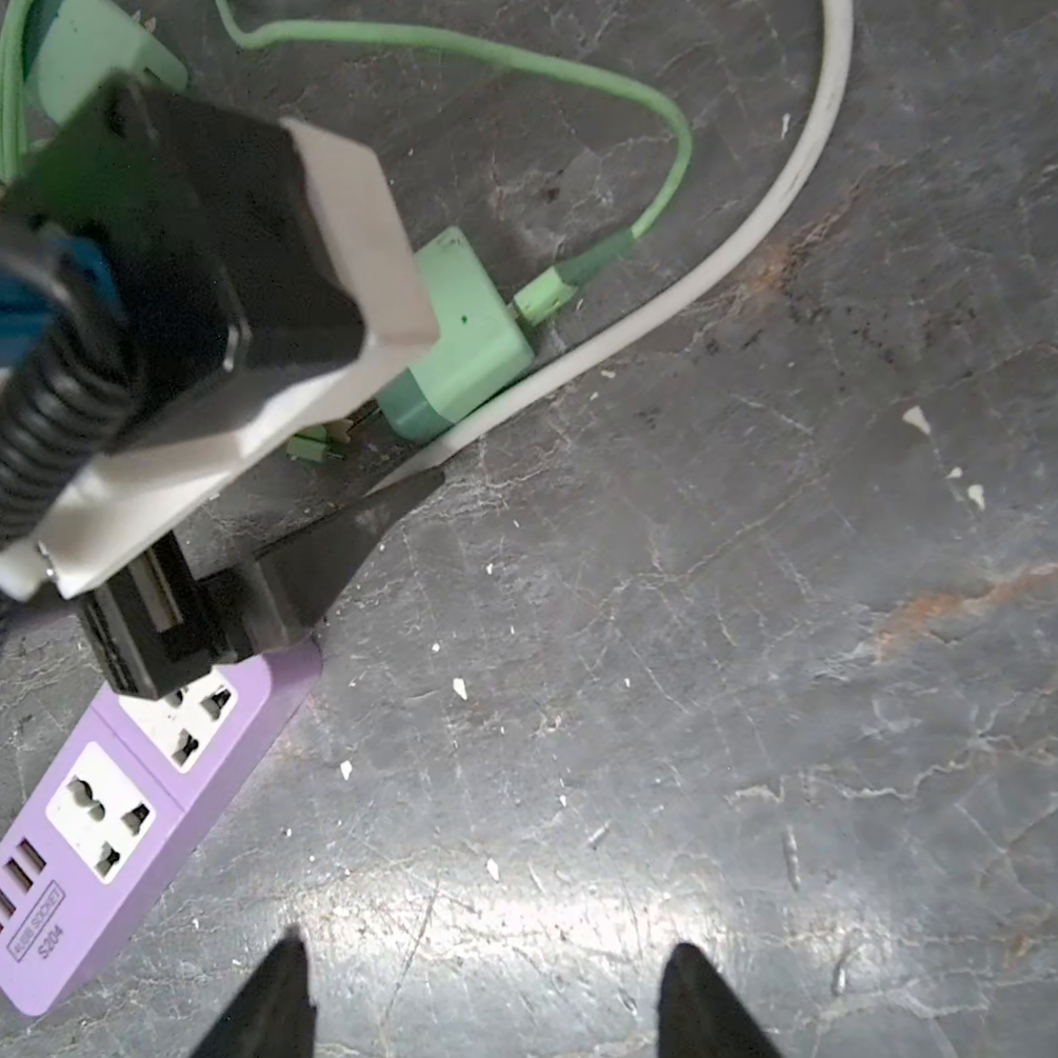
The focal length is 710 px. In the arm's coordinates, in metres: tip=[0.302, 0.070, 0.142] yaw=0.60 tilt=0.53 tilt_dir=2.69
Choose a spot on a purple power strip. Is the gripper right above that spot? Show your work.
Purple power strip: at (147, 772)
Spot straight below the gripper: (598, 732)
Offset right in the image ≈ -0.142 m
Offset up in the image ≈ -0.013 m
Image right, in the arm's axes = (cos(yaw), sin(yaw)) = (cos(0.60), sin(0.60)) = (0.825, 0.565)
Image up, in the arm's axes = (-sin(yaw), cos(yaw)) = (-0.565, 0.825)
Move = offset right × image right + offset up × image up = -0.142 × (0.825, 0.565) + (-0.013) × (-0.565, 0.825) = (-0.110, -0.091) m
New position = tip + move = (0.302, 0.070) + (-0.110, -0.091) = (0.192, -0.021) m
Length of the move = √((-0.110)² + (-0.091)²) = 0.143 m
Lined up (within 0.02 m)? 0.143 ≥ 0.02, so no
